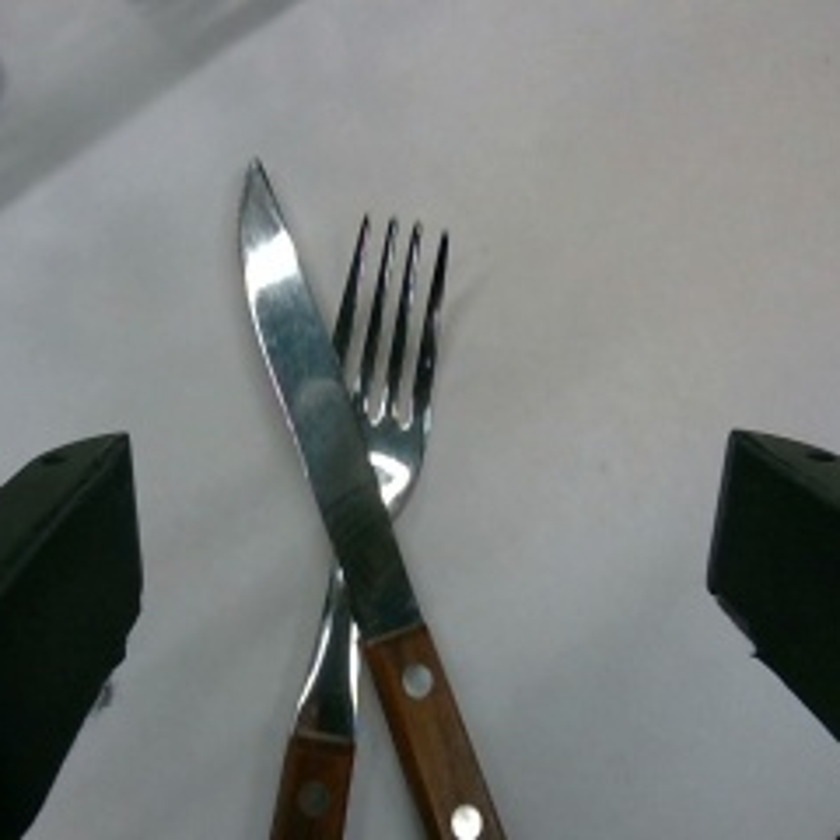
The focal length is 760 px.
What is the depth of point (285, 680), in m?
0.156
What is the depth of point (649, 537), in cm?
16.6
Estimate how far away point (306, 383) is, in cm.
16.5
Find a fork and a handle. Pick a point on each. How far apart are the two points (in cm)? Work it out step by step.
Fork: at (390, 414), depth ≈ 16.7 cm
Handle: at (414, 694), depth ≈ 14.9 cm
Offset across the image ≈ 5.5 cm
Depth offset = 16.7 - 14.9 = 1.8 cm
Distance = √(offset across the image² + depth offset²) = √(5.5² + 1.8²) = 5.8 cm
